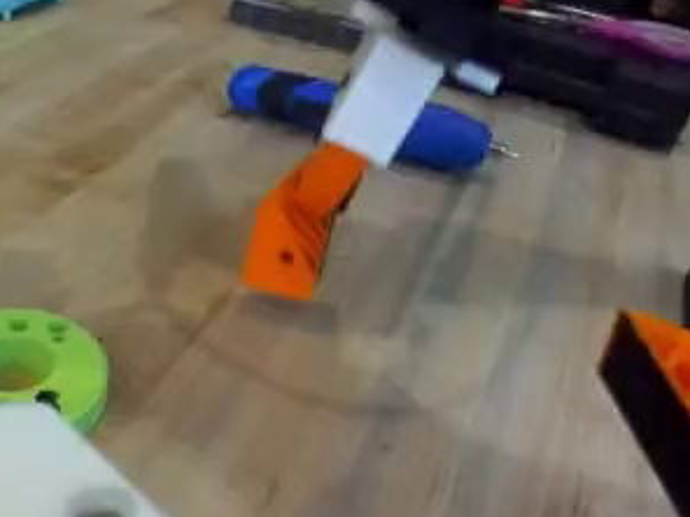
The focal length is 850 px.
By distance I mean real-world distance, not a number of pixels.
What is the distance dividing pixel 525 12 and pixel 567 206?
25.5 centimetres

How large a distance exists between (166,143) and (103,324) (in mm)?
225

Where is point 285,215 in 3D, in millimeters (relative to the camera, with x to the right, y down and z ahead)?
(-31, -22, 430)

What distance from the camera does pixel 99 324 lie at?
1.421 feet

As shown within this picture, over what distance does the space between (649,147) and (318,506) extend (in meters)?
0.536

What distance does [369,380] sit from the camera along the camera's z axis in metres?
0.443

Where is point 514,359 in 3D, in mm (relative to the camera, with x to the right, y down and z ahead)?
(91, 56, 485)

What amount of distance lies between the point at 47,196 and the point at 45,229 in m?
0.039

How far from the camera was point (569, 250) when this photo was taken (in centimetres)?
60.4

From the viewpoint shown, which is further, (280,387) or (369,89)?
(280,387)

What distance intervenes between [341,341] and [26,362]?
0.555 ft

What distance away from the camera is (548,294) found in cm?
54.9

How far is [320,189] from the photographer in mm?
419

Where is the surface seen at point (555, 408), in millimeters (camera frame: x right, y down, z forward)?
(107, 78, 457)

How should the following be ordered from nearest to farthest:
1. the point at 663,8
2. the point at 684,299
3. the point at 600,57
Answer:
the point at 684,299, the point at 600,57, the point at 663,8

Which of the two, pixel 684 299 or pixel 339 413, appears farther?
pixel 684 299

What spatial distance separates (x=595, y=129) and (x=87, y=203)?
472 millimetres

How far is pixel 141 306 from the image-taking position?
1.490ft

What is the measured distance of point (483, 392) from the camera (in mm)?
455

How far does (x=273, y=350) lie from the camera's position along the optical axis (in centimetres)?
44.8

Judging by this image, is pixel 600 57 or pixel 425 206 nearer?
pixel 425 206

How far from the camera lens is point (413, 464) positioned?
0.399 metres

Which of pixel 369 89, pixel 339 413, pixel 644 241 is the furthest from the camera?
pixel 644 241
